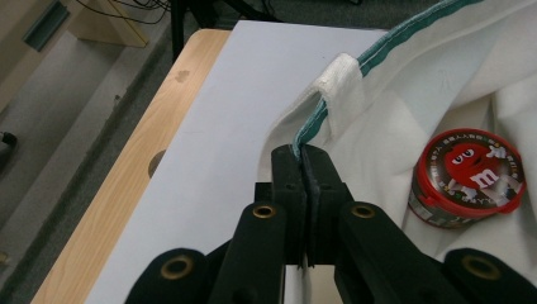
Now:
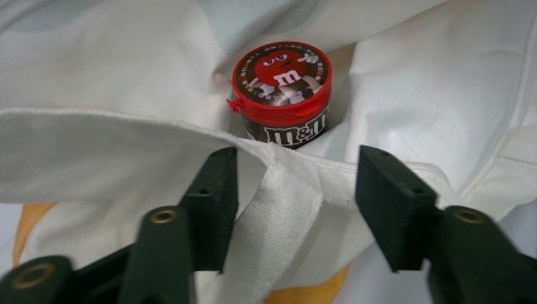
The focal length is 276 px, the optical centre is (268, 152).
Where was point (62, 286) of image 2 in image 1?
on the gripper
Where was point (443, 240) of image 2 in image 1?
on the gripper
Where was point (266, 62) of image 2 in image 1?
[455, 160]
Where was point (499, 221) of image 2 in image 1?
out of view
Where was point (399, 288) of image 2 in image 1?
out of view
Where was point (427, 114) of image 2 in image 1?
out of view
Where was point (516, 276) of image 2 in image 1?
on the gripper
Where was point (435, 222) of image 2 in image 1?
on the gripper
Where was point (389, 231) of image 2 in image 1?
on the gripper
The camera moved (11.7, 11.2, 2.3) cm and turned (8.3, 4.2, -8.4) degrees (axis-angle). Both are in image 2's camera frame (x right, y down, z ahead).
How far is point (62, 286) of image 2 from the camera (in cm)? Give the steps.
In image 1: it moves with the camera, so can't triangulate
Estimated depth ≈ 5.2 cm
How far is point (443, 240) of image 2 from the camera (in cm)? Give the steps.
In image 1: it moves with the camera, so can't triangulate
Estimated depth ≈ 6.4 cm
